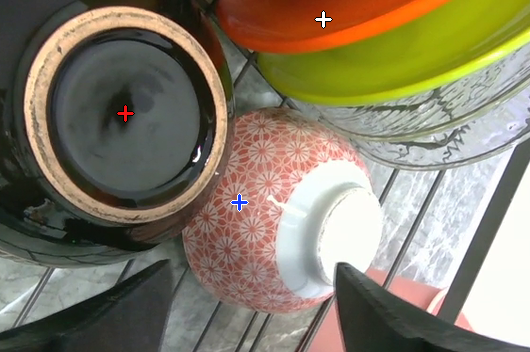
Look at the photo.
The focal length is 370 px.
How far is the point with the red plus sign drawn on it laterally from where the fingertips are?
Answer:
0.029m to the left
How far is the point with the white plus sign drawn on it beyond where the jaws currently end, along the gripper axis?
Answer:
~0.036m
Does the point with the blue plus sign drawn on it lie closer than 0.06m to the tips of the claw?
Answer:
yes
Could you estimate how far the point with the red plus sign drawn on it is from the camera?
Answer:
~0.092m
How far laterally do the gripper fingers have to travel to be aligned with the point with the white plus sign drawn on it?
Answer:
0.023m to the right
